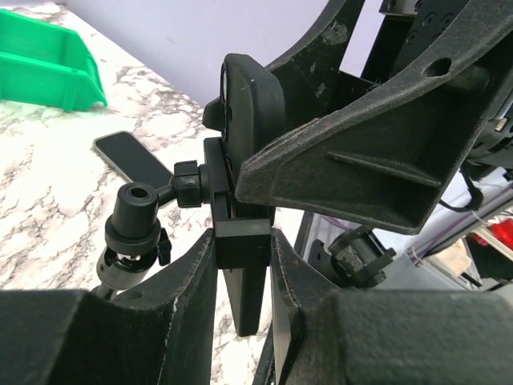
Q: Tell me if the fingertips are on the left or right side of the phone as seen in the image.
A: right
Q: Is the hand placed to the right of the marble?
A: yes
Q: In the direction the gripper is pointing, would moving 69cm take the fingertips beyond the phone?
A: yes
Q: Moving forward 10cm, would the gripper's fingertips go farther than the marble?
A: no
